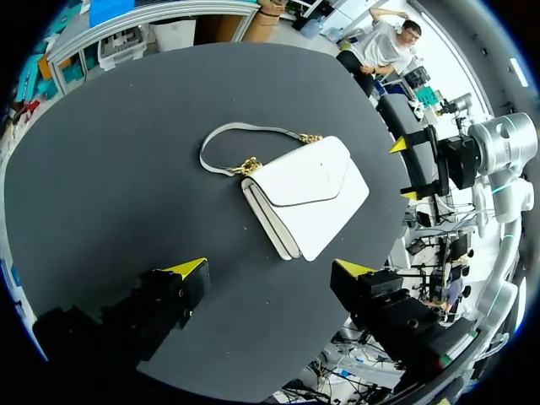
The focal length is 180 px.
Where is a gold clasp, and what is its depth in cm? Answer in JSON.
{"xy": [251, 164], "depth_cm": 24.4}
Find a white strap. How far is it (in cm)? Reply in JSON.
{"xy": [225, 170], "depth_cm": 24.2}
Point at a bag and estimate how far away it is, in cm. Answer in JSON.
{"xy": [302, 196], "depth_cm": 22.6}
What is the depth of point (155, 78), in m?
0.215
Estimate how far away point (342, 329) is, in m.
0.876
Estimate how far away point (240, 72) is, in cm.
29.8
